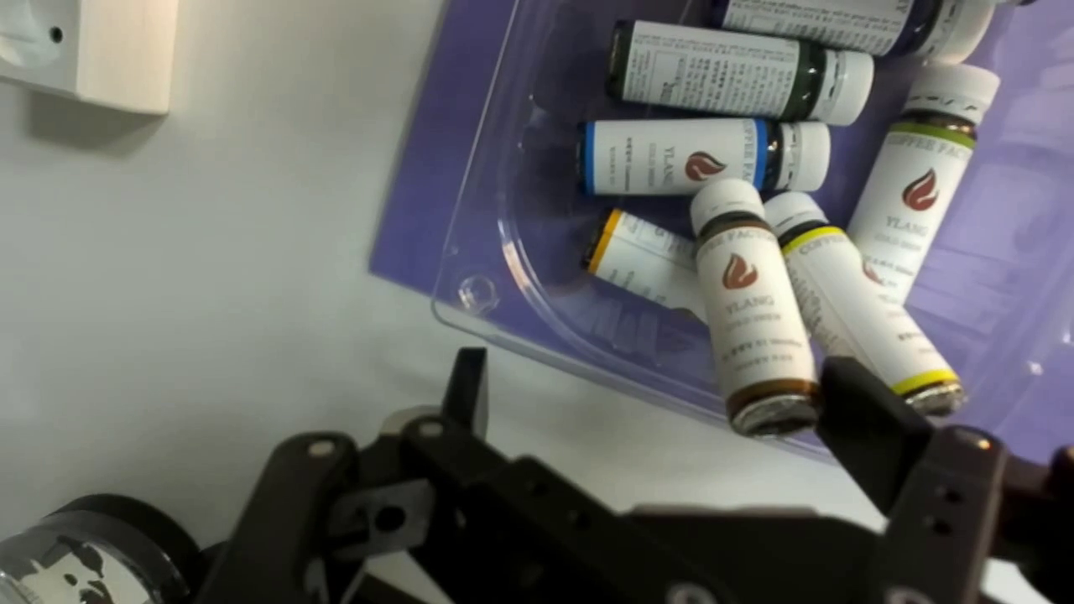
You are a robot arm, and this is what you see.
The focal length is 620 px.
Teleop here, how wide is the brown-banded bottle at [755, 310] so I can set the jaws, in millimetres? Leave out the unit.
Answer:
24
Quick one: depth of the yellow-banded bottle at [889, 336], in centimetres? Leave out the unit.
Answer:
16.1
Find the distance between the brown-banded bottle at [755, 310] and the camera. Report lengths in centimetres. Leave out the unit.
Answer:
16.4
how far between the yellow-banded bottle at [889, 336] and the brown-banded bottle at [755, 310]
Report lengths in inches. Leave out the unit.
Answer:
1.4
